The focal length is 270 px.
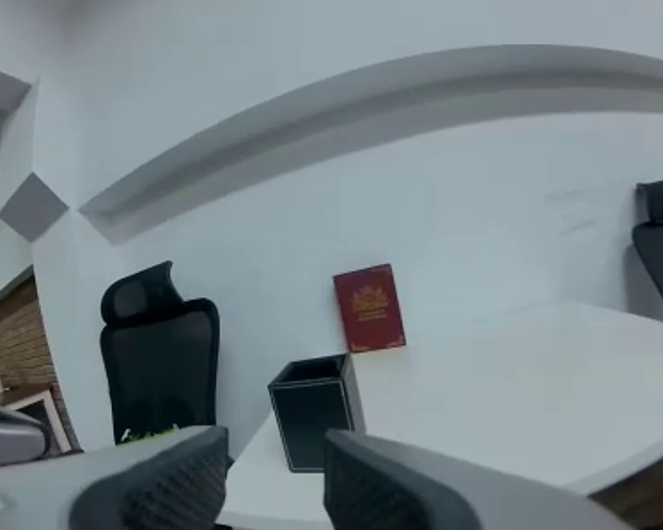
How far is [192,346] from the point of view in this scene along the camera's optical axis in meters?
0.670

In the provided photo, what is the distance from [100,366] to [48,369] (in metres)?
0.860

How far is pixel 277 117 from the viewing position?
758mm

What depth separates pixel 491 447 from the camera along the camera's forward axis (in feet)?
0.785

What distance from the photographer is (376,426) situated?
335 mm

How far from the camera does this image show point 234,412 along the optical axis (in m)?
0.807

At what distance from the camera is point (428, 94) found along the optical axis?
30.62 inches

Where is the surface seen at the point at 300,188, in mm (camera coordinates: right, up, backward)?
(-90, 234, -809)

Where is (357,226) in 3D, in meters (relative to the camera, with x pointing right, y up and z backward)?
(0.075, 0.113, -0.786)

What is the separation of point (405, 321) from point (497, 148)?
0.589m

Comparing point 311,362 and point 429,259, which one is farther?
point 429,259

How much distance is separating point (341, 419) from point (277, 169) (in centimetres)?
75.4

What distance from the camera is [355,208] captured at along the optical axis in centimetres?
78.9

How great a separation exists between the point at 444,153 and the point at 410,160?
10.4cm

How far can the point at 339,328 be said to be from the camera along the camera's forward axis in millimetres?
780

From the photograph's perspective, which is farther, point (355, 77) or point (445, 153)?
point (445, 153)

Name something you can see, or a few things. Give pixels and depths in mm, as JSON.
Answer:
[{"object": "holder", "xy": [312, 410], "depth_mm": 254}]

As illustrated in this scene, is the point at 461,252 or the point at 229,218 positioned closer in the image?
the point at 461,252
